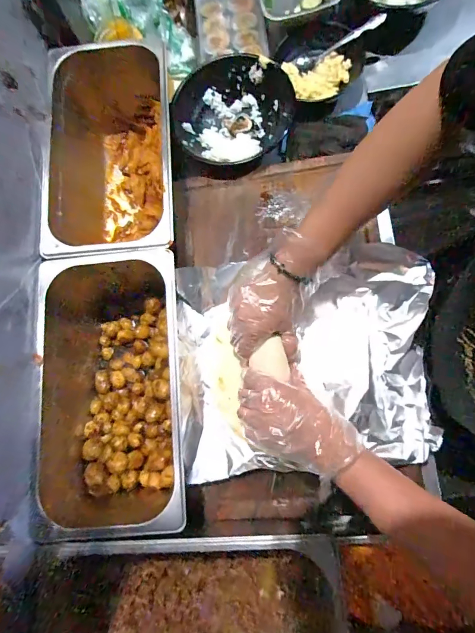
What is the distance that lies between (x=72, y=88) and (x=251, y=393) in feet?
1.748

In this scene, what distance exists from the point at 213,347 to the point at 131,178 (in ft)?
1.121

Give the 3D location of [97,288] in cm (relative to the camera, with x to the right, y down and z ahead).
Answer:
(-21.3, -4.2, 53.1)

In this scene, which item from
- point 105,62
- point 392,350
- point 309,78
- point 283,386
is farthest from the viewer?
point 309,78

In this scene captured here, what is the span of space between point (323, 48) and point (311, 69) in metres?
0.060

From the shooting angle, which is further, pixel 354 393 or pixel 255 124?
pixel 255 124

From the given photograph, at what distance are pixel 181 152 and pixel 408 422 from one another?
51.5cm

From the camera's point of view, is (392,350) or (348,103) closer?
(392,350)

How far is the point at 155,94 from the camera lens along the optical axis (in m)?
0.571

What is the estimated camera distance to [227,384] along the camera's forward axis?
0.498 metres

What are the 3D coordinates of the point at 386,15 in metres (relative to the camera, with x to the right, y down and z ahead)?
(0.232, -0.469, 0.543)

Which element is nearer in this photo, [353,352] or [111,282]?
[353,352]

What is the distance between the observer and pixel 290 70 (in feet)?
1.948

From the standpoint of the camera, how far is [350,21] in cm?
56.6

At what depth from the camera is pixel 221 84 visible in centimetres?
59.1

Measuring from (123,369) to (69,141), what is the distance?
0.393m

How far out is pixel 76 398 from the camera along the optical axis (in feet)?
1.587

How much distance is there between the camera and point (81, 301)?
1.713 ft

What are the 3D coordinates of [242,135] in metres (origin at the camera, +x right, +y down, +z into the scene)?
(0.008, -0.304, 0.585)

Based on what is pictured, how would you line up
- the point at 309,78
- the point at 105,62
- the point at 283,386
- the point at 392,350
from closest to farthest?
the point at 283,386
the point at 392,350
the point at 105,62
the point at 309,78

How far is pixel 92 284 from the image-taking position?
0.526 metres

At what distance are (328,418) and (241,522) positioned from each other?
192mm

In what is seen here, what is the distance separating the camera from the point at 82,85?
21.23 inches
